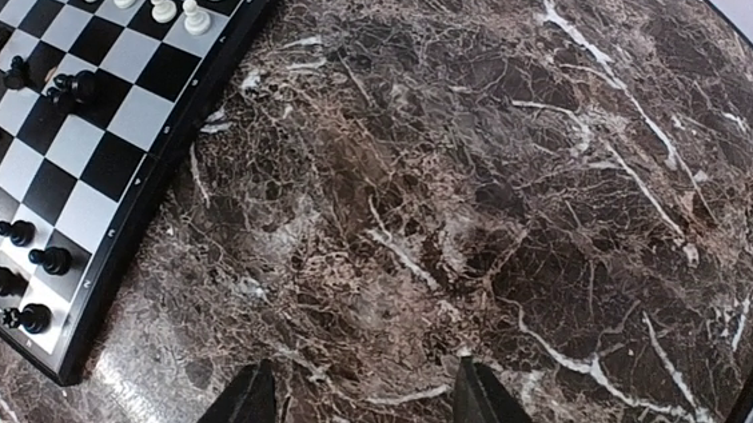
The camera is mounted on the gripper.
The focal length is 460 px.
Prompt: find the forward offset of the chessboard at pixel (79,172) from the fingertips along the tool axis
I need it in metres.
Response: That'd be 0.138 m.

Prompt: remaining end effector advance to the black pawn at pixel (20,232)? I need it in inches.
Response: 4.1 in from the fingertips.

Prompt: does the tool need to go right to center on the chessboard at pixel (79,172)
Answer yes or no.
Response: No.

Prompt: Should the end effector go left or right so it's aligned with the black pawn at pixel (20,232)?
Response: Left!

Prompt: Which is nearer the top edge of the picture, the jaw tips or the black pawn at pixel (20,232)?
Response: The black pawn at pixel (20,232) is nearer the top of the picture than the jaw tips.

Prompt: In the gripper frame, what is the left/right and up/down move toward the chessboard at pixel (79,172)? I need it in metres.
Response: The gripper should go 0.163 m left and 0.020 m down.

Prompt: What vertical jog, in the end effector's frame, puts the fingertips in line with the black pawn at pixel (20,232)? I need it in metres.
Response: The up/down move of the end effector in its own frame that lines it up with the black pawn at pixel (20,232) is 0.041 m down.

